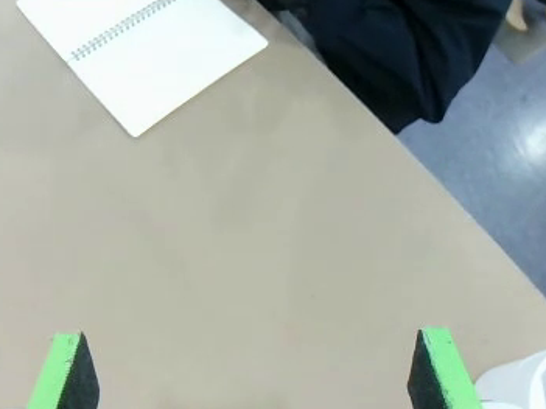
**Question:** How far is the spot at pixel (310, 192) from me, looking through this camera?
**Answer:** About 62.0 centimetres

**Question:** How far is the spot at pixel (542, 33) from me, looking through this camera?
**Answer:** About 198.4 centimetres

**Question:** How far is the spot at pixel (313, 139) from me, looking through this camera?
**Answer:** About 64.6 centimetres

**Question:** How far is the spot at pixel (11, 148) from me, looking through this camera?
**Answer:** About 60.0 centimetres

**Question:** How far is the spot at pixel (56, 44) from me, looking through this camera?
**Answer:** About 65.8 centimetres

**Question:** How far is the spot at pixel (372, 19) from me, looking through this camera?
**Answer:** About 64.4 centimetres

